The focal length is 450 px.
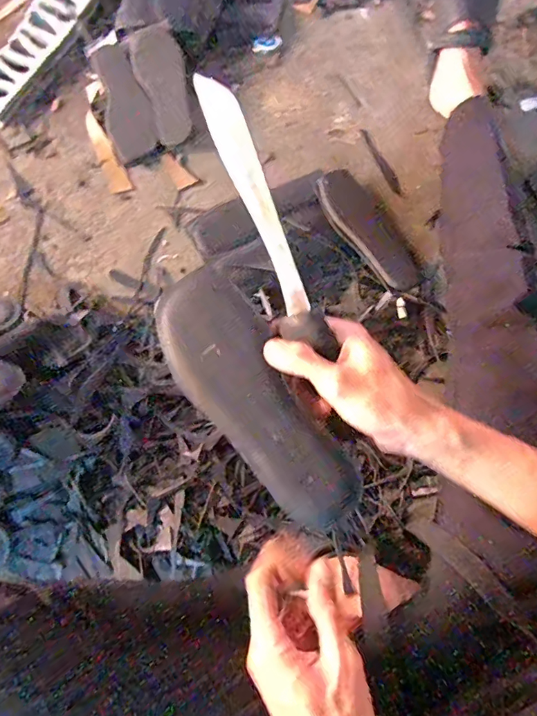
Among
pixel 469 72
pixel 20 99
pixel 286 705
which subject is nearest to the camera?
pixel 286 705

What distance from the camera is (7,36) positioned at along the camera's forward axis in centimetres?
85.6

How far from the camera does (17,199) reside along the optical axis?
79.3 centimetres

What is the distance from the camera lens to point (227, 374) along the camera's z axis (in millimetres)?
542

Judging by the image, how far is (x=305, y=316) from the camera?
1.198 feet

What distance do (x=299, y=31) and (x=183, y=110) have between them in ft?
0.91

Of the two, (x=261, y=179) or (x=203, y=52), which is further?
(x=203, y=52)

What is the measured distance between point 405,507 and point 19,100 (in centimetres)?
94.7

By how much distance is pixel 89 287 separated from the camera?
2.405 ft

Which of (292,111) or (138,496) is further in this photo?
(292,111)

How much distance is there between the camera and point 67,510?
609 millimetres

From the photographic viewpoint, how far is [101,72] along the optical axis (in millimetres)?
830

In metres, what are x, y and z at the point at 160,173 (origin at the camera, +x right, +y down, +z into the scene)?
(-0.191, -0.325, 0.798)

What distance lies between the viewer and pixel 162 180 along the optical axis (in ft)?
2.60

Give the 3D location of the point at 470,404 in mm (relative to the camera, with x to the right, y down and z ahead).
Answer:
(301, 70, 675)

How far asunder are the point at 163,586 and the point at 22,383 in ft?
1.08

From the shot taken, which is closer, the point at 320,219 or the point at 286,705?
the point at 286,705

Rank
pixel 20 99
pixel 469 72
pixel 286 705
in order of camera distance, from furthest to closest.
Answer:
pixel 20 99, pixel 469 72, pixel 286 705

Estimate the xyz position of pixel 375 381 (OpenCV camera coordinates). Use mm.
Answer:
(80, 18, 337)

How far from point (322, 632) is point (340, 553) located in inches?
7.26

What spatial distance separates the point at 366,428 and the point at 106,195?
0.67 meters

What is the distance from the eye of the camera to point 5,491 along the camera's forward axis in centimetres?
58.9

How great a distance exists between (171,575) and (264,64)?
888mm
